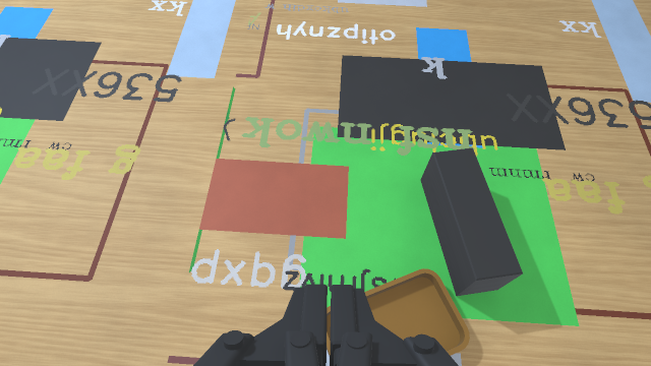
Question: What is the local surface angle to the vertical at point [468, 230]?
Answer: approx. 90 degrees

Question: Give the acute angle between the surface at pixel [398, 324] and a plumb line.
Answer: approx. 90 degrees

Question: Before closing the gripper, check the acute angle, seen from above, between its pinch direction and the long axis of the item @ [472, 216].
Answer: approx. 80 degrees

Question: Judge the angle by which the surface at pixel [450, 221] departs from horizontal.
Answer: approx. 89 degrees

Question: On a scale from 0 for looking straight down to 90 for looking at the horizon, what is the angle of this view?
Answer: approx. 29 degrees

